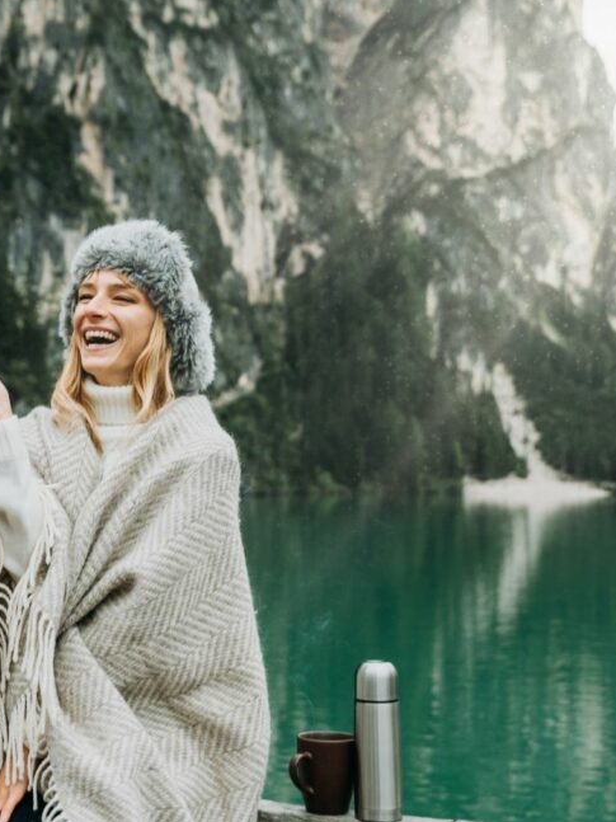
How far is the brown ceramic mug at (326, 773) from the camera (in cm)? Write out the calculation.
Opposite edges: (322, 731), (322, 815)
Physical size: about 18.5 cm
Apparent size = 815 - 731 = 84 px
Focal length: about 1440 px
Depth = focal length * physical size / apparent size = 1440 * 18.5 / 84 = 317.1 cm
